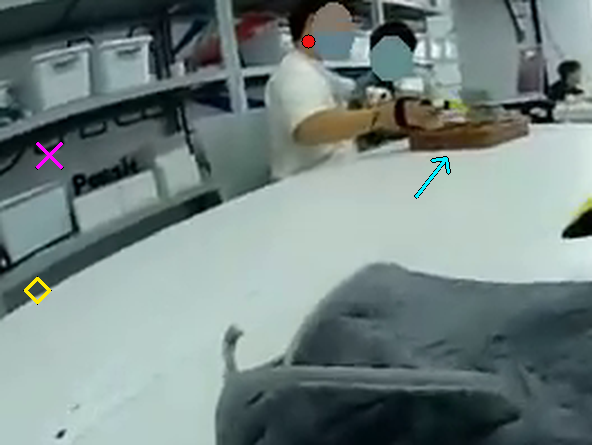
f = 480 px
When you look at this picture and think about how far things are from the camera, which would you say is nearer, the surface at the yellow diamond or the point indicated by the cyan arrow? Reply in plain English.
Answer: In this photo, of the surface at the yellow diamond and the point indicated by the cyan arrow, the one closer to the camera is the point indicated by the cyan arrow.
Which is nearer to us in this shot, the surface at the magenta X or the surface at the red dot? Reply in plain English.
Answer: For the surface at the magenta X versus the surface at the red dot, closer to the camera is the surface at the red dot.
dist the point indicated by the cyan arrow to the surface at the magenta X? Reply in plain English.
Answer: The segment joining the point indicated by the cyan arrow and the surface at the magenta X has a length of 2.19 m.
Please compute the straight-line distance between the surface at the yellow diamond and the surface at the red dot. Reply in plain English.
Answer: The surface at the yellow diamond and the surface at the red dot sit about 1.76 m from each other.
